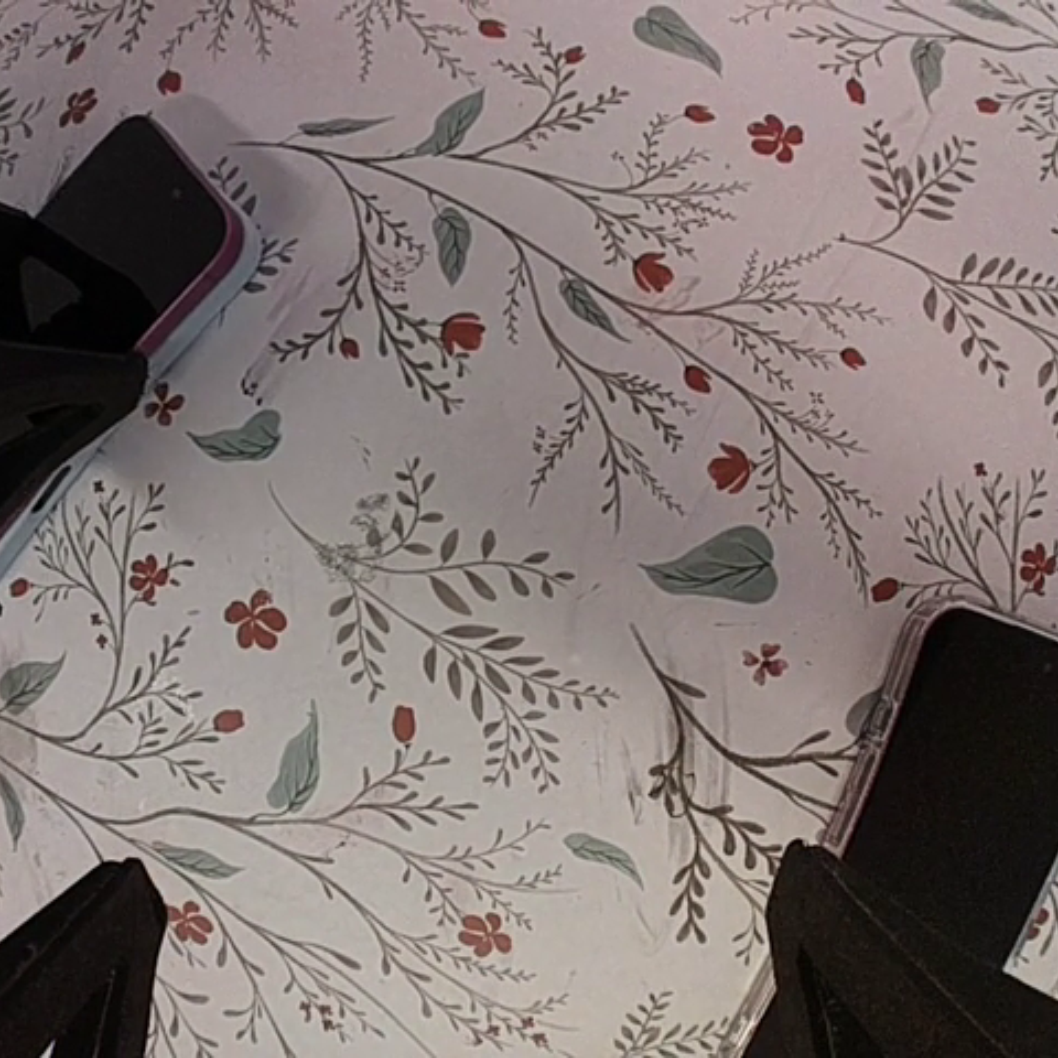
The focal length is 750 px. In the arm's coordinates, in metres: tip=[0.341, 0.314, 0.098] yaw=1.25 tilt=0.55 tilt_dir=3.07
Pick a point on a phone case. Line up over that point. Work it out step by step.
Phone case: at (876, 732)
Spot straight below the gripper: (513, 763)
Gap right in the image ≈ 0.095 m
Gap up in the image ≈ 0.002 m
Image right, in the arm's axes = (cos(yaw), sin(yaw)) = (cos(1.25), sin(1.25)) = (0.315, 0.949)
Image up, in the arm's axes = (-sin(yaw), cos(yaw)) = (-0.949, 0.315)
Move = gap right × image right + gap up × image up = 0.095 × (0.315, 0.949) + 0.002 × (-0.949, 0.315) = (0.028, 0.091) m
New position = tip + move = (0.341, 0.314) + (0.028, 0.091) = (0.369, 0.405) m
Distance to move = √(0.028² + 0.091²) = 0.095 m
Lined up to begin with (within 0.02 m)? 0.095 ≥ 0.02, so no
